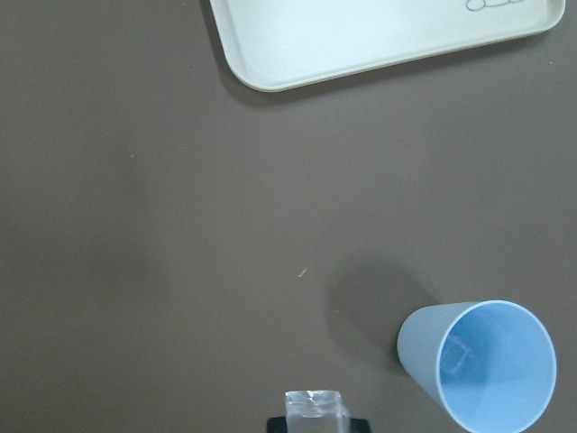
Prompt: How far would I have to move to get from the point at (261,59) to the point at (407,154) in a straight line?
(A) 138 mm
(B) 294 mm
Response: A

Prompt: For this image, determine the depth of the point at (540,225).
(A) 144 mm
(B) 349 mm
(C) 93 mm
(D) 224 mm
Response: B

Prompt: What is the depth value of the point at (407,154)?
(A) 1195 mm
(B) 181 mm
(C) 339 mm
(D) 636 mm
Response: C

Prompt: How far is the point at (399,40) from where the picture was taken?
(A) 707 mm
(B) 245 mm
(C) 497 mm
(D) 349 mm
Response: D

